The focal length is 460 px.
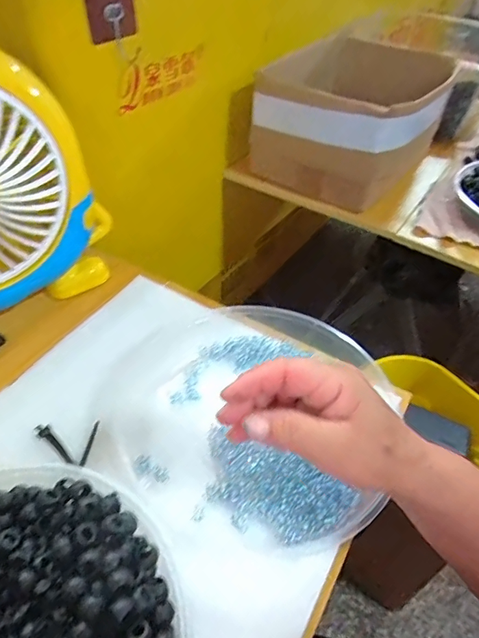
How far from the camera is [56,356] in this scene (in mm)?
465

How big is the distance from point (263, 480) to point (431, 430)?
0.391 m

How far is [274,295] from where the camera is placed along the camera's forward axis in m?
1.196

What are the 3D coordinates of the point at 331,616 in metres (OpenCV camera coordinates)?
(0.158, 0.512, 0.784)

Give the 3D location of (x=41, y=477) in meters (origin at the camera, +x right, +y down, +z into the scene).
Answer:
(-0.145, 0.116, 0.334)

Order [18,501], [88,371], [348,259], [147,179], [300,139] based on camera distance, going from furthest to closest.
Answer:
[348,259]
[147,179]
[300,139]
[88,371]
[18,501]

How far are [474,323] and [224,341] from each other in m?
0.854

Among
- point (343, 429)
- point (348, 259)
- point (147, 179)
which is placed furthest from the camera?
point (348, 259)

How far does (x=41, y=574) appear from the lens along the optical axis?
0.277 m

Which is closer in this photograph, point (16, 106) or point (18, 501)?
point (18, 501)

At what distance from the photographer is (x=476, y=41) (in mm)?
1538

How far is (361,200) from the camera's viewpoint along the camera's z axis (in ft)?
2.247

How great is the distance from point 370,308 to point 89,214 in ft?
2.657

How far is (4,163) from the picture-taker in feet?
1.389

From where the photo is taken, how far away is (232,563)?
0.322 metres

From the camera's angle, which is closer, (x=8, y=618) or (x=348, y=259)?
(x=8, y=618)

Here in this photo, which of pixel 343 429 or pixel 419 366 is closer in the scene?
pixel 343 429

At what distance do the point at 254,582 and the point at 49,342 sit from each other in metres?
0.388

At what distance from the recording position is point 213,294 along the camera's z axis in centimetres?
113.6

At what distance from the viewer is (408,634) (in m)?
0.781

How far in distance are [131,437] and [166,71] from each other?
0.471 m

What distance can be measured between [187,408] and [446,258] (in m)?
0.440

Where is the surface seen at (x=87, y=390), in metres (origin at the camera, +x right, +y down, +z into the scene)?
(-0.144, 0.068, 0.431)
